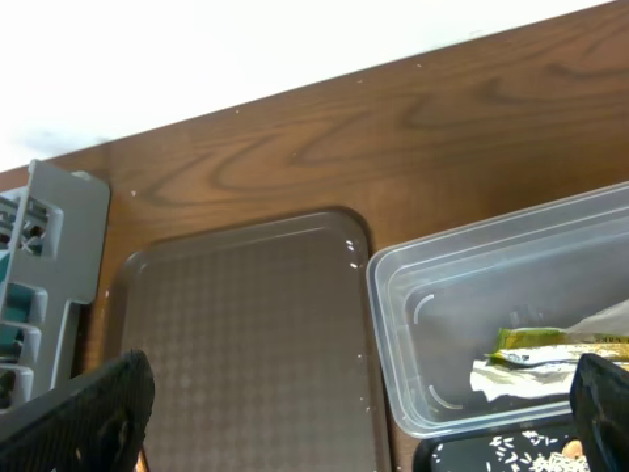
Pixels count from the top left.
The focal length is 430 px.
the green packet at column 527, row 336 L-R distance from jaws	0.135 m to the right.
end effector approach offset of the green packet at column 527, row 336	0.204 m.
